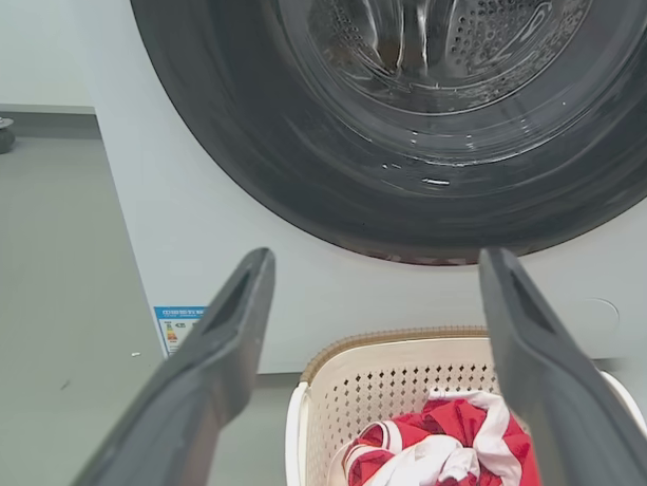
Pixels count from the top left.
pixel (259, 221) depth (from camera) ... 0.498 m
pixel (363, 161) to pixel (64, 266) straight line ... 0.598 m
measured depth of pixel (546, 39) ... 0.448 m
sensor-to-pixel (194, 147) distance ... 0.461 m
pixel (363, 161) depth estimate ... 0.451 m
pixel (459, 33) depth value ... 0.451 m
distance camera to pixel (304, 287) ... 0.544 m
